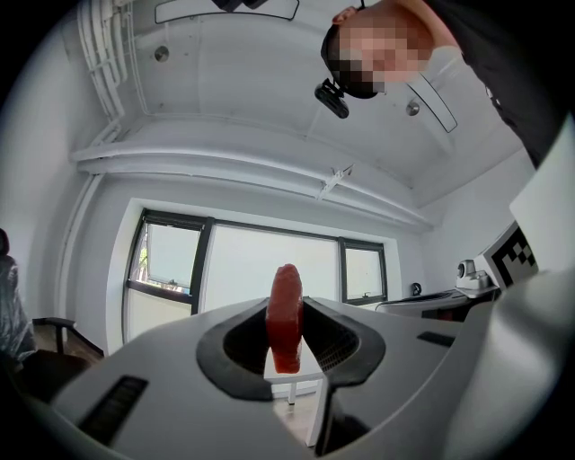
Which is more close to camera, the surface at (381,213) or the surface at (382,282)?
Answer: the surface at (381,213)
Work out how far the surface at (263,258) is from the surface at (204,192).
Answer: 92 centimeters
Checking: how far is the surface at (345,241) from my camera right now?
Answer: 177 centimeters
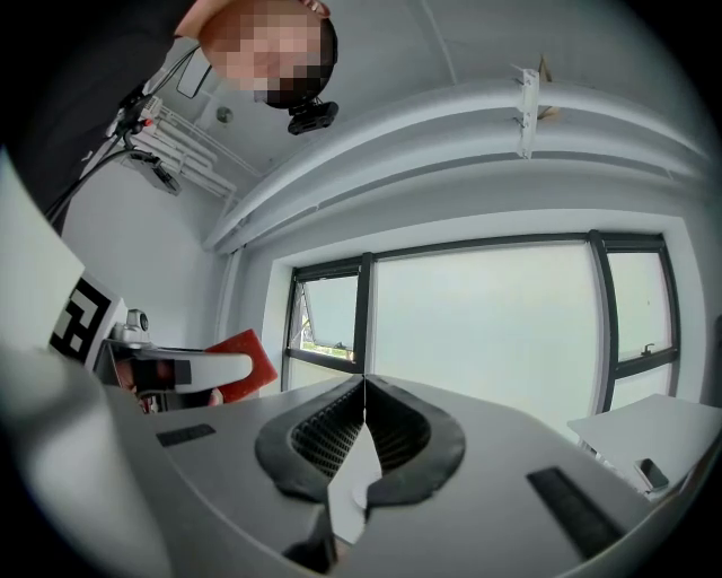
Which is more close to camera, the surface at (281,201) or the surface at (283,331)?
Answer: the surface at (281,201)
Work out how far the surface at (252,224) is from the surface at (281,201).
Answer: 47 centimeters
Checking: how far is the surface at (454,198) from my camera right now?
Answer: 80 centimeters
